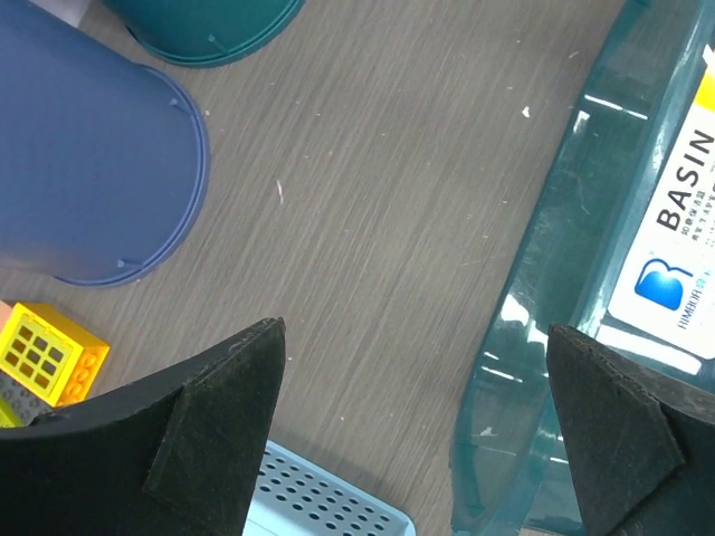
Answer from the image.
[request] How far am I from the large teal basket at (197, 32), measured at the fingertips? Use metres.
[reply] About 0.44 meters.
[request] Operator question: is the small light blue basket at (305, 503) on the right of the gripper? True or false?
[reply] False.
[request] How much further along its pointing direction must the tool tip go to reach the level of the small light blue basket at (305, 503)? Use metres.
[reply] 0.02 meters.
